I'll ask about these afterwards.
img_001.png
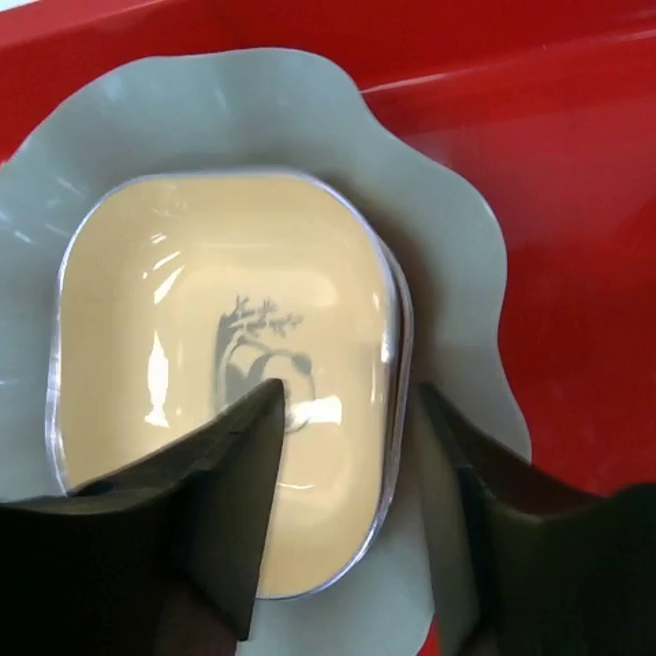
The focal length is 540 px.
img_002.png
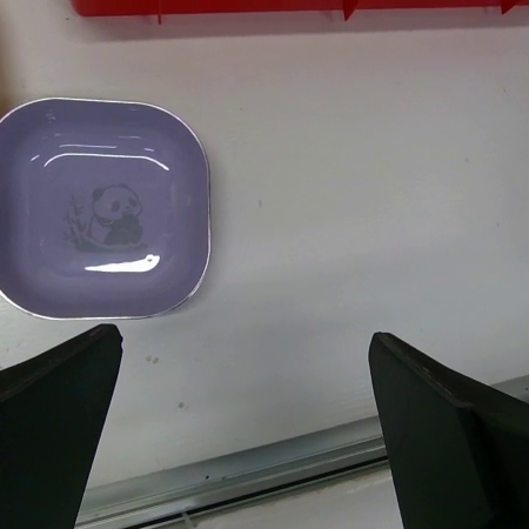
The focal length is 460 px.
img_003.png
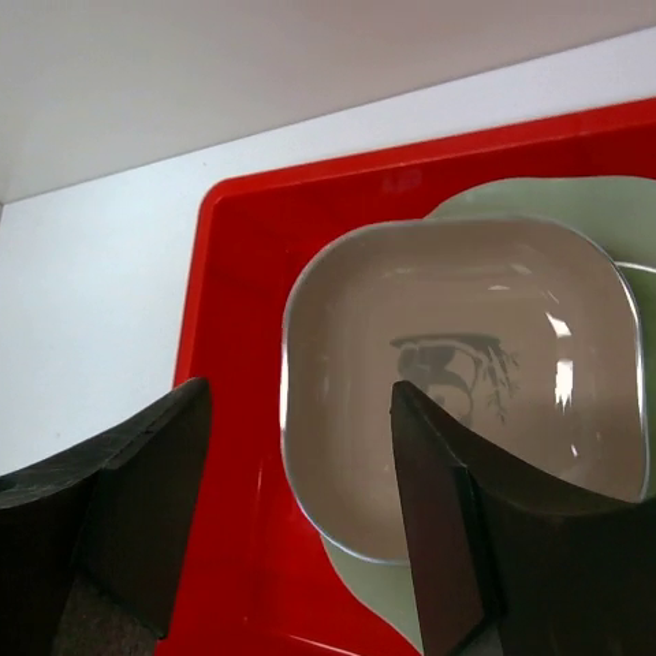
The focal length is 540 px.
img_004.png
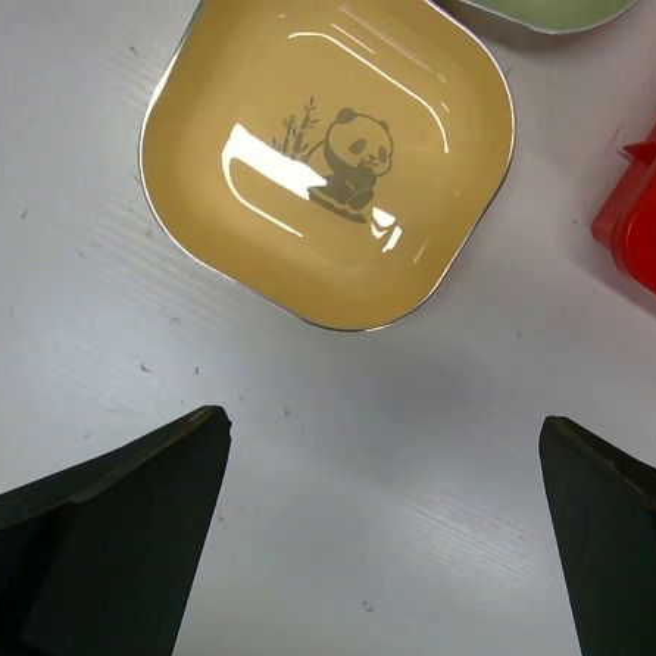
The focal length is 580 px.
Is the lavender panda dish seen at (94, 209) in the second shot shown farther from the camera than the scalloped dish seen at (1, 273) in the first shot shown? yes
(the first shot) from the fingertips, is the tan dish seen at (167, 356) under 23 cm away yes
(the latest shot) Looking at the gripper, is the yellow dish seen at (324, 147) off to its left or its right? left
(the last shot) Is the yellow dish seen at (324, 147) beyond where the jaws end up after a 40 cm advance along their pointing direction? no
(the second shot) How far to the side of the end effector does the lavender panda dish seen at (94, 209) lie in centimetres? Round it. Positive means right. -12
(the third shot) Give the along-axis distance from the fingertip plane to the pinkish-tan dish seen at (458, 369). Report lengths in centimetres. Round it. 5
